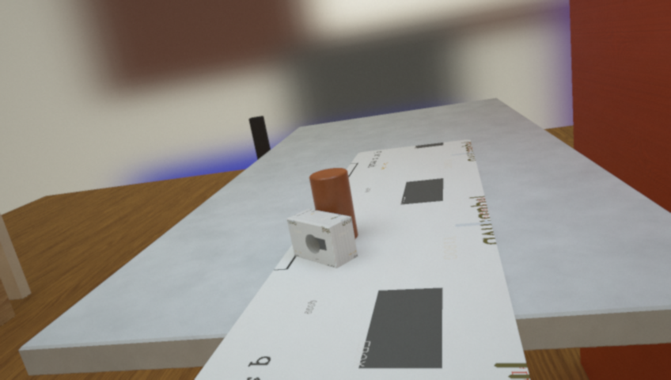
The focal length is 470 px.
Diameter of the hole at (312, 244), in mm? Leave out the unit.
20
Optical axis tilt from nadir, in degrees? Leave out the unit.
74
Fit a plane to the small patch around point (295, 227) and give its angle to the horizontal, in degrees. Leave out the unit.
90
